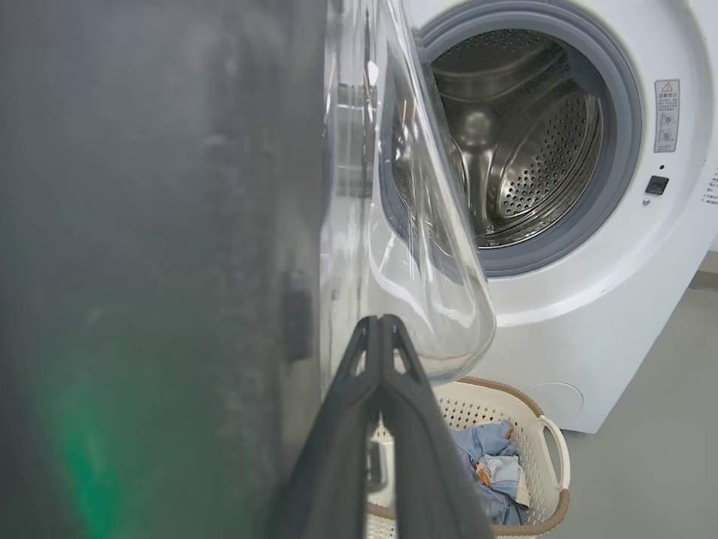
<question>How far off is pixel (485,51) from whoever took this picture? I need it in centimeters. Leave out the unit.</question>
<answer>41</answer>
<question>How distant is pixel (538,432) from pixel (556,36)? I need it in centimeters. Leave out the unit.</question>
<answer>50</answer>
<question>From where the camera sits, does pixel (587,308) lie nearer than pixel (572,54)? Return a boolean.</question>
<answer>false</answer>
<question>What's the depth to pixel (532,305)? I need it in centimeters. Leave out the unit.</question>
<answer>54</answer>
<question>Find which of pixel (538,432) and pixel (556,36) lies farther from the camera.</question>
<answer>pixel (538,432)</answer>
